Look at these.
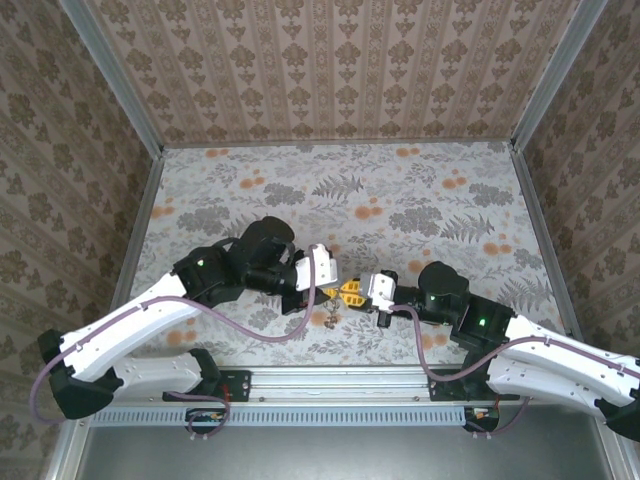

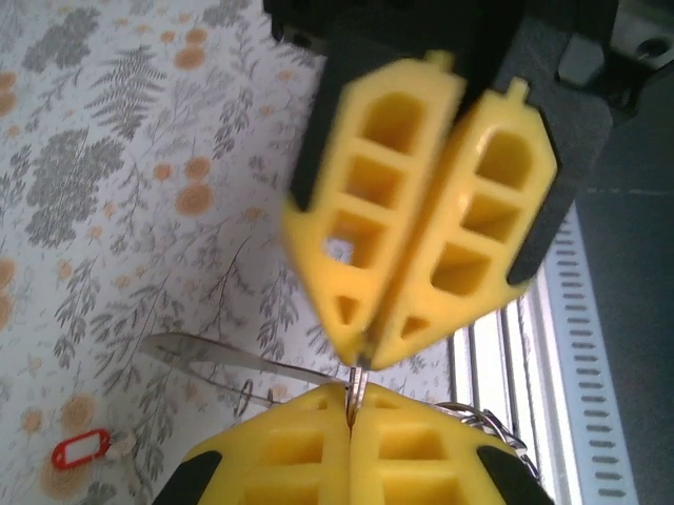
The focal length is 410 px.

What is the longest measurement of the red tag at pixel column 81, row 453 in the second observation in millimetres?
47
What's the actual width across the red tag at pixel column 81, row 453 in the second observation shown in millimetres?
22
